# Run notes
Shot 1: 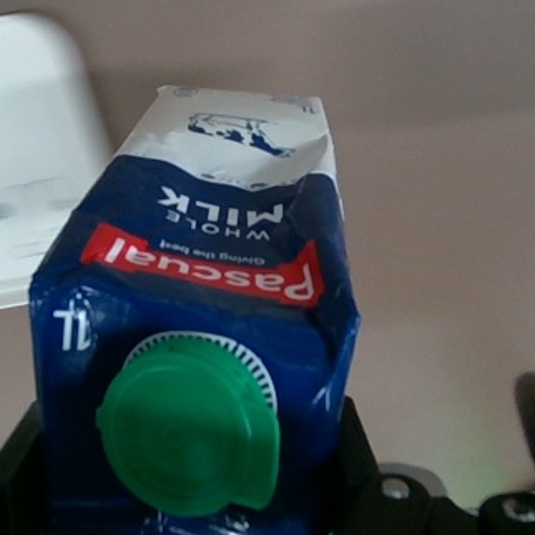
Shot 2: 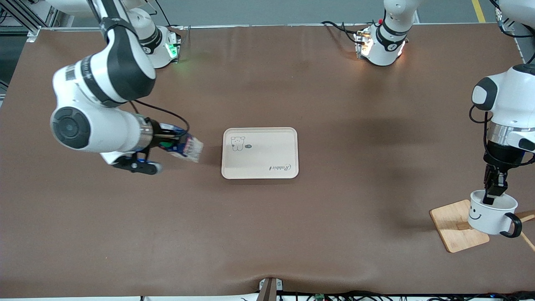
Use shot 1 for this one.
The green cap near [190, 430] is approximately 3.2 centimetres in width.
